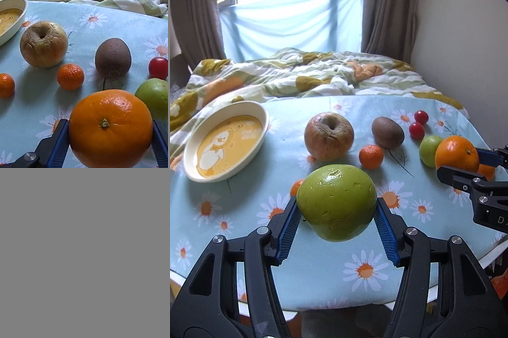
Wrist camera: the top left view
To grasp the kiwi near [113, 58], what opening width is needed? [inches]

2.0 in

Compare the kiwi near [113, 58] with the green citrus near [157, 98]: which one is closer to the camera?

The green citrus

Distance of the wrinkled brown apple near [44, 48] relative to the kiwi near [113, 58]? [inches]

3.6 in

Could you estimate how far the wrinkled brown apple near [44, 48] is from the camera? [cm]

21.0 cm

